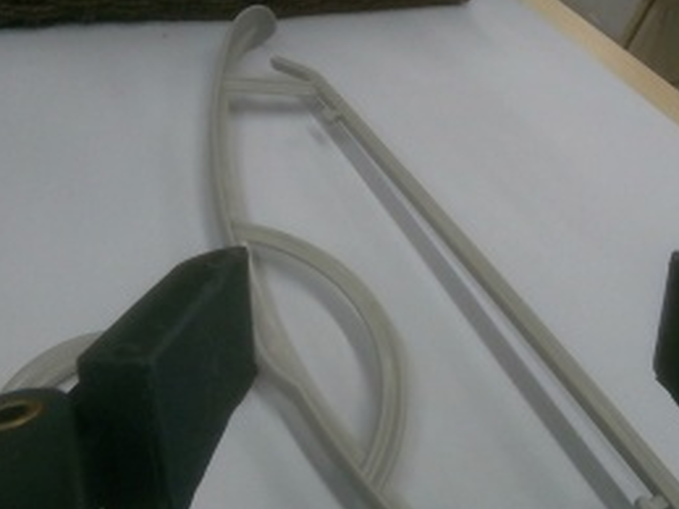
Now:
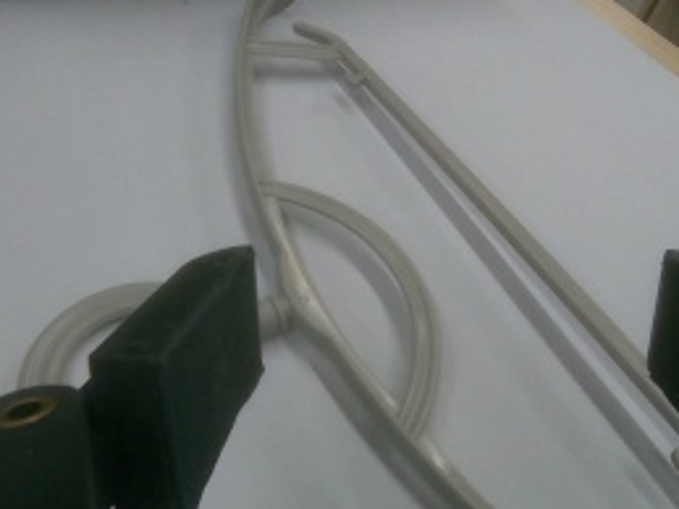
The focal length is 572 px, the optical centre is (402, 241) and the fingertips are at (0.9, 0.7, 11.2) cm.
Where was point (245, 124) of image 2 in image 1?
[218, 162]
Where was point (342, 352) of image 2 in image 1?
[307, 399]
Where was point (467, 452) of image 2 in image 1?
[433, 502]
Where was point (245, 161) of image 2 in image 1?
[217, 202]
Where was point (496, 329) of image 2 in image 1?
[465, 371]
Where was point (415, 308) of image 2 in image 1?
[382, 349]
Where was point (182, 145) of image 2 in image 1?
[155, 185]
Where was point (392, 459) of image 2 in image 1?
out of view
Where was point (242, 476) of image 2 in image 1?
out of view
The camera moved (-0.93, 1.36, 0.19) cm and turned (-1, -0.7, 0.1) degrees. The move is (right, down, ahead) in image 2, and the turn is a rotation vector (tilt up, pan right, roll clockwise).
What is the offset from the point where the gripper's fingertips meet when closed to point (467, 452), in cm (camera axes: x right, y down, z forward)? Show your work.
Same point in image 1: (433, 502)
Lens distortion: small
Without the rotation = (433, 502) rotated by (1, 0.7, -0.1) degrees = (440, 490)
Shift in y = 490 - 452 = 38 px
Pixels from centre = 490 - 241 = 249 px
Depth = (focal length * move down - pixels from centre * move ahead) / shift = (572 * 1.36 - 249 * 0.19) / 38 = (777.92 - 47.31) / 38 = 730.61 / 38 = 19.2 cm
Right of the camera = (x - centre x) * depth / focal length = (467 - 402) * 19.2 / 572 = 2.2 cm
Down from the camera = (y - centre y) * depth / focal length = (452 - 241) * 19.2 / 572 = 7.1 cm
From the fingertips = (right, down, depth) - fingertips = (2.2, 7.1, 19.2) - (0.9, 0.7, 11.2) = (1.3, 6.4, 8.0) cm
Between the fingers? no
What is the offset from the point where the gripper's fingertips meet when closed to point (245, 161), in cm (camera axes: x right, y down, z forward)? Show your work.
Same point in image 1: (217, 202)
Lens distortion: small
Without the rotation = (217, 202) rotated by (1, 0.7, -0.1) degrees = (224, 192)
Shift in y = 192 - 161 = 31 px
Pixels from centre = 192 - 241 = -49 px
Depth = (focal length * move down - pixels from centre * move ahead) / shift = (572 * 1.36 - (-49) * 0.19) / 31 = (777.92 - (-9.31)) / 31 = 787.23 / 31 = 25.4 cm
Right of the camera = (x - centre x) * depth / focal length = (245 - 402) * 25.4 / 572 = -7.0 cm
Down from the camera = (y - centre y) * depth / focal length = (161 - 241) * 25.4 / 572 = -3.6 cm
From the fingertips = (right, down, depth) - fingertips = (-7.0, -3.6, 25.4) - (0.9, 0.7, 11.2) = (-7.9, -4.3, 14.2) cm
Between the fingers? no
